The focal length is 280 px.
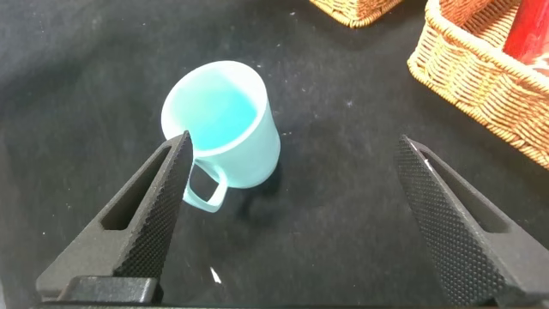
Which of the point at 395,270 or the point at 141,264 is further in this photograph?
the point at 395,270

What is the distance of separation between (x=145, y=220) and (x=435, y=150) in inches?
9.73

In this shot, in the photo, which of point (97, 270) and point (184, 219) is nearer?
point (97, 270)

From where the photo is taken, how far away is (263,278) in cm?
23.3

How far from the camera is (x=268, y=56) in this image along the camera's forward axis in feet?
1.101

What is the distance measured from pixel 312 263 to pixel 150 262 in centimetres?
17.2

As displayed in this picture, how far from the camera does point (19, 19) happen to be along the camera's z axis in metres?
0.485

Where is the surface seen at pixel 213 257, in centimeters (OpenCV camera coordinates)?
(-5.3, 8.9, 25.0)

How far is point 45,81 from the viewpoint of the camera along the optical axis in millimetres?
400

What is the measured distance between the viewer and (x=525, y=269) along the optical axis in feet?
0.219

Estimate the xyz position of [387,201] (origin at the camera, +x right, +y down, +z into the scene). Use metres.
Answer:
(0.097, 0.037, 0.236)

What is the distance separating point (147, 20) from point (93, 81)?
0.122 meters

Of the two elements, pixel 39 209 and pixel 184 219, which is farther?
pixel 39 209

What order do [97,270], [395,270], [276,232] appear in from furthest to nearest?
[276,232], [395,270], [97,270]

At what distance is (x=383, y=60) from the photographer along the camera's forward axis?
298mm

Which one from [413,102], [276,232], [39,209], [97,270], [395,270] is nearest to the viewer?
[97,270]

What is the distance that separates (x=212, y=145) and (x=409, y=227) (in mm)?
184

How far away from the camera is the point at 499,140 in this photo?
0.239 m

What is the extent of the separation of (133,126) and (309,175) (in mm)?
220

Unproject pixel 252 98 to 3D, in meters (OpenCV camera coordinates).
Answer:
(-0.017, -0.049, 0.230)

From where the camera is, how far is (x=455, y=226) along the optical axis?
0.271 feet

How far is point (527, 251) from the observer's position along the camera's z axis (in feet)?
0.234

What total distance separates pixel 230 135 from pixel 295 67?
0.117 meters
